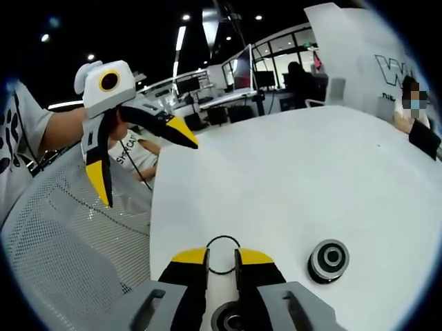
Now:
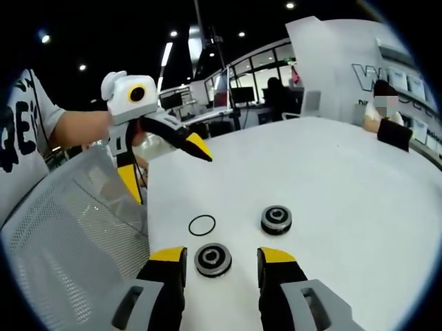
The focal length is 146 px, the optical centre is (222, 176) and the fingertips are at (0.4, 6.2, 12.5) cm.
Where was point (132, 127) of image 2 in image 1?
[111, 119]
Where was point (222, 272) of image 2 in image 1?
out of view
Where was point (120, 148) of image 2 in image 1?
[91, 143]
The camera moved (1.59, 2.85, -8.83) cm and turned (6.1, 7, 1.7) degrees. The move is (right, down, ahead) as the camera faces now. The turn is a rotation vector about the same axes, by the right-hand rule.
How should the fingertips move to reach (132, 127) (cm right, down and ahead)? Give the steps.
Same point in image 1: (111, 119)
Lens distortion: too large to triangulate
Depth: about 18.8 cm
Right of the camera: about -13.9 cm
Down from the camera: about -7.6 cm
From the fingertips = (right, down, depth) - fingertips = (-13.9, -7.6, 18.8) - (0.4, 6.2, 12.5) = (-14.3, -13.8, 6.3) cm
If I closed now, would that point be between the fingertips? no
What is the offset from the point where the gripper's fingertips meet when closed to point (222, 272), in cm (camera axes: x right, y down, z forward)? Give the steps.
Same point in image 1: out of view, so can't triangulate
Depth: about 13.5 cm
Right of the camera: about 0.1 cm
Down from the camera: about 10.5 cm
From the fingertips = (right, down, depth) - fingertips = (0.1, 10.5, 13.5) - (0.4, 6.2, 12.5) = (-0.3, 4.3, 1.0) cm
If I closed now, would that point be between the fingertips? no
